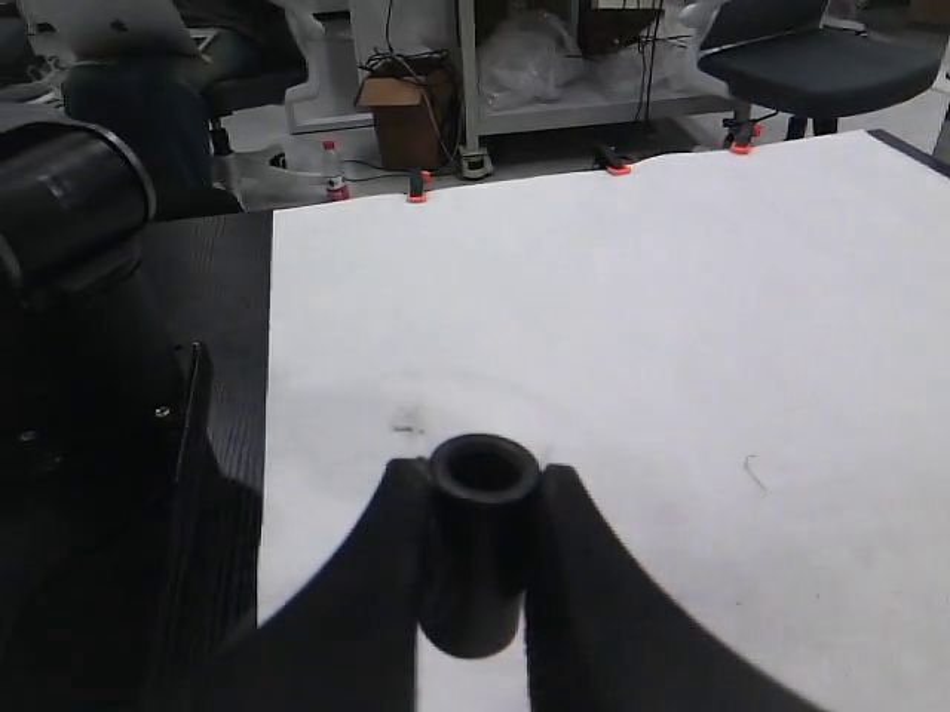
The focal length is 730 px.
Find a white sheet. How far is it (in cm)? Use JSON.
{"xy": [707, 330], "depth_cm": 47.9}
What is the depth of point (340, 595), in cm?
8.0
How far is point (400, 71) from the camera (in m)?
2.29
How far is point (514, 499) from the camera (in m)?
0.11
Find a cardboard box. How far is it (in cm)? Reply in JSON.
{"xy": [404, 103], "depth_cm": 218.6}
